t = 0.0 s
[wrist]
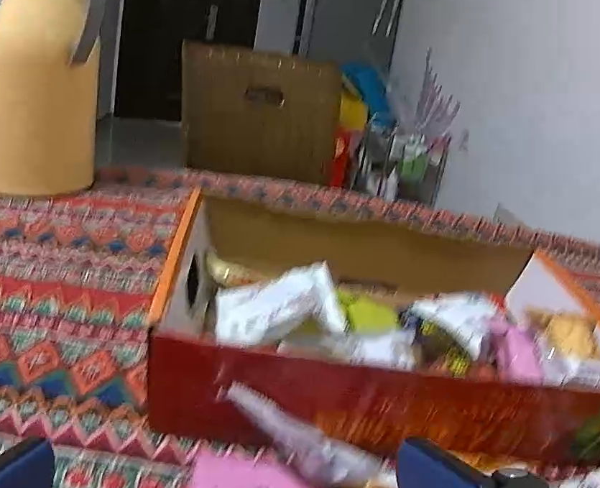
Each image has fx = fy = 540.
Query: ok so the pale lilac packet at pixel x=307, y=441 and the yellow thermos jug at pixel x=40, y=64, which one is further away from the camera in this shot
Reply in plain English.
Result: Seen from the camera, of the pale lilac packet at pixel x=307, y=441 and the yellow thermos jug at pixel x=40, y=64 the further one is the yellow thermos jug.
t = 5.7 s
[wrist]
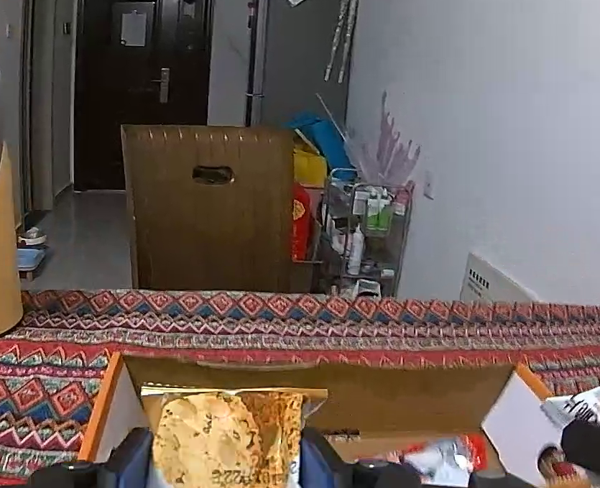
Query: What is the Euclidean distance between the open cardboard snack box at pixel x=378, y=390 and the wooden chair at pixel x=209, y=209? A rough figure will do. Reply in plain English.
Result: Going straight from the open cardboard snack box at pixel x=378, y=390 to the wooden chair at pixel x=209, y=209 covers 82 centimeters.
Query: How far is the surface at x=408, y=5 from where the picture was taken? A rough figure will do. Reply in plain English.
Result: Looking through the camera, the surface at x=408, y=5 is about 217 centimeters away.
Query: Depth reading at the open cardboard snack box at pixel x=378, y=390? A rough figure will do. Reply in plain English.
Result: The z-distance from the camera to the open cardboard snack box at pixel x=378, y=390 is 40 centimeters.
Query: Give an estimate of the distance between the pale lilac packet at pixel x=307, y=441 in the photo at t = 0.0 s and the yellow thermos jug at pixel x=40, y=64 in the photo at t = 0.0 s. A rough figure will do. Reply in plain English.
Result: The actual distance between the pale lilac packet at pixel x=307, y=441 in the photo at t = 0.0 s and the yellow thermos jug at pixel x=40, y=64 in the photo at t = 0.0 s is close to 49 centimeters.
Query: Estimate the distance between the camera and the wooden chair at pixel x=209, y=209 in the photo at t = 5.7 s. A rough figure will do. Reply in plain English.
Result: From where the picture was taken, the wooden chair at pixel x=209, y=209 in the photo at t = 5.7 s is about 116 centimeters away.
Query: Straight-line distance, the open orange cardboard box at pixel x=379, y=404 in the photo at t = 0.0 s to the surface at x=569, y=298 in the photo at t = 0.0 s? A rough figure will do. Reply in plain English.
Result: Between the open orange cardboard box at pixel x=379, y=404 in the photo at t = 0.0 s and the surface at x=569, y=298 in the photo at t = 0.0 s, the distance is 25 centimeters.
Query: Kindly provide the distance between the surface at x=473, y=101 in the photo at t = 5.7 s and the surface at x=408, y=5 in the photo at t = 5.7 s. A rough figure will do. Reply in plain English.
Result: distance from the surface at x=473, y=101 in the photo at t = 5.7 s to the surface at x=408, y=5 in the photo at t = 5.7 s is roughly 77 centimeters
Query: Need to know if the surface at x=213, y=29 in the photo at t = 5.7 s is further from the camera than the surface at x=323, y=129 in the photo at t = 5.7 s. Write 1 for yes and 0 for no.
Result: 1
